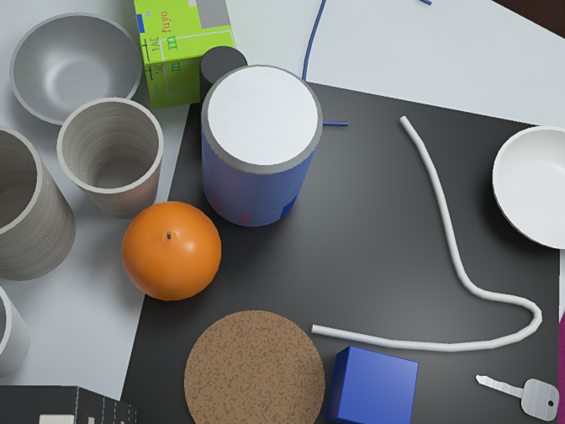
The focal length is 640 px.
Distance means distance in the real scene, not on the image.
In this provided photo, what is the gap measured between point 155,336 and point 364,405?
0.15 metres

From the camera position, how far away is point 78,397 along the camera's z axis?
229 millimetres

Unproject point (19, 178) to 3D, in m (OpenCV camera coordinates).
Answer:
(-0.188, -0.024, 0.446)

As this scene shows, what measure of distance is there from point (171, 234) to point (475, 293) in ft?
0.74

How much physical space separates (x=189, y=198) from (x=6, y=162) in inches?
5.15

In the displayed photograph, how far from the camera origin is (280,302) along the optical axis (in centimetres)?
45.7

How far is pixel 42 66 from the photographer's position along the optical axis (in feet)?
1.60

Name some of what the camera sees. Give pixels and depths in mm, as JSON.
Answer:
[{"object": "key", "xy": [529, 396], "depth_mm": 452}, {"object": "cup", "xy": [113, 155], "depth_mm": 462}, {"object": "bowl", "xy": [557, 188], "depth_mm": 507}]

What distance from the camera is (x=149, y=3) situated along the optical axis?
449mm

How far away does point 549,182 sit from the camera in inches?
20.00

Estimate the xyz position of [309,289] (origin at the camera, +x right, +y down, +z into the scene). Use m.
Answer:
(0.020, 0.056, 0.463)

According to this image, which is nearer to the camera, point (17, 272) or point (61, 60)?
point (17, 272)

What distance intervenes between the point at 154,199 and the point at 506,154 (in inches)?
10.66

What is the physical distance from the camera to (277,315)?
450 millimetres

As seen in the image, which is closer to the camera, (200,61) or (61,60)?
(200,61)

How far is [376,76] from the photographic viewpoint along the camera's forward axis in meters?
0.53

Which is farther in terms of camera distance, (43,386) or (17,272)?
(17,272)

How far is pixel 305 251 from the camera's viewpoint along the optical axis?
472 millimetres
